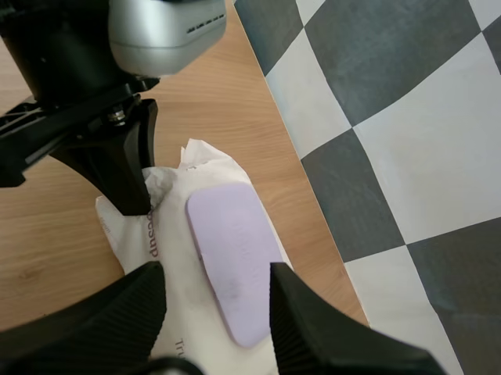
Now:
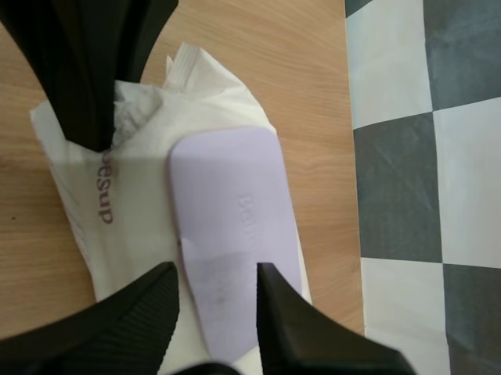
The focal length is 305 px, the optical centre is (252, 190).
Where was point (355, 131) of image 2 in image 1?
[302, 161]
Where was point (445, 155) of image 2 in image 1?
[374, 157]
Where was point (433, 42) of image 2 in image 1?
[332, 77]
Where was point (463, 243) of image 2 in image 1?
[413, 222]
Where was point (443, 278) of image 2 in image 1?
[411, 257]
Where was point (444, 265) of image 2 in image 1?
[407, 245]
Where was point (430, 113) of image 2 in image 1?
[351, 129]
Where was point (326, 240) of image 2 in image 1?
[306, 257]
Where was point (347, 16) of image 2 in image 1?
[265, 75]
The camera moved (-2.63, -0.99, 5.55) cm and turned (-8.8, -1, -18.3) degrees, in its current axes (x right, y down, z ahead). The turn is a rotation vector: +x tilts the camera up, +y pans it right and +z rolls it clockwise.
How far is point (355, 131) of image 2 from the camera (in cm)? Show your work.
Same point in image 1: (302, 161)
Lens distortion: small
With the camera's turn undone = (302, 161) rotated by (8.8, 1, 18.3) degrees = (323, 132)
Parallax in x = 323 - 355 = -32 px
Pixels from centre = 323 - 252 = 71 px
Depth = (focal length * move right - pixels from centre * move ahead) / parallax = (305 * (-2.63) - 71 * 5.55) / (-32) = (-802.15 - 394.05) / (-32) = -1196.2 / (-32) = 37.4 cm
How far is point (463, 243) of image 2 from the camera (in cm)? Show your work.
Same point in image 1: (413, 222)
Lens distortion: small
With the camera's turn undone = (413, 222) rotated by (8.8, 1, 18.3) degrees = (406, 225)
Parallax in x = 406 - 463 = -57 px
Pixels from centre = 406 - 252 = 154 px
Depth = (focal length * move right - pixels from centre * move ahead) / parallax = (305 * (-2.63) - 154 * 5.55) / (-57) = (-802.15 - 854.7) / (-57) = -1656.85 / (-57) = 29.1 cm
